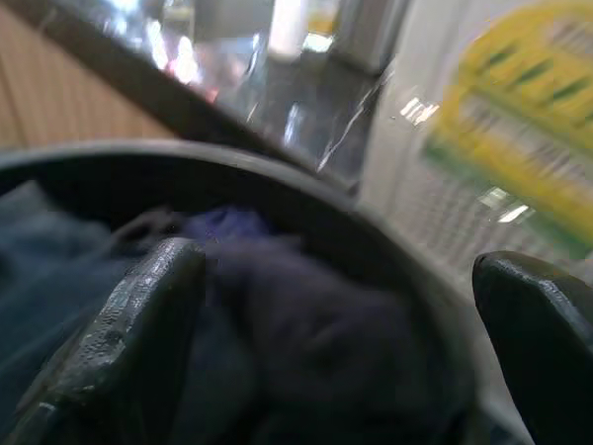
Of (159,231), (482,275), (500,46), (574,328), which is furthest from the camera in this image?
(159,231)

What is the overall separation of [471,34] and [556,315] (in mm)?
116

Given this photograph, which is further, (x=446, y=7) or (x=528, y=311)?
(x=446, y=7)

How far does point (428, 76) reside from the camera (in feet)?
0.555

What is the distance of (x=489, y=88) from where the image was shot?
14.6 cm

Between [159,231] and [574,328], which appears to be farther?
[159,231]

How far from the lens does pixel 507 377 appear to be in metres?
0.087

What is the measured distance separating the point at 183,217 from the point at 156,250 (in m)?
0.190

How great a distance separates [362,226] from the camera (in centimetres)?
23.2

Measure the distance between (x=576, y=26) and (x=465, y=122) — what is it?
48 mm

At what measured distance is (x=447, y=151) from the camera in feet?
0.567

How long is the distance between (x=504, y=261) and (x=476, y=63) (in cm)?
9.1

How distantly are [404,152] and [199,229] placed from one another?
13.9 cm

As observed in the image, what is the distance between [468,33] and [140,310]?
0.146 meters

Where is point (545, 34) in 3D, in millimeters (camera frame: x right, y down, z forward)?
(78, -59, 125)

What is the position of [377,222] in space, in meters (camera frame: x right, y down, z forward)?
(0.045, 0.000, 0.224)

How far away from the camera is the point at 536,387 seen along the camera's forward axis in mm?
76

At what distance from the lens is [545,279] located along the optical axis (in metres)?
0.075

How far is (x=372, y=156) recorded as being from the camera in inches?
8.51

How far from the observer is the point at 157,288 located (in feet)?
0.246

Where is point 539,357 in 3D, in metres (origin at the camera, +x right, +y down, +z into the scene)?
(0.045, 0.025, 0.074)

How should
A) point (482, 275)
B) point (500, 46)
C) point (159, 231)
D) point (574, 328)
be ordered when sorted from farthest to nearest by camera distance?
point (159, 231) > point (500, 46) > point (482, 275) > point (574, 328)

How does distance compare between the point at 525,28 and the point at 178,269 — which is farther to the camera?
the point at 525,28
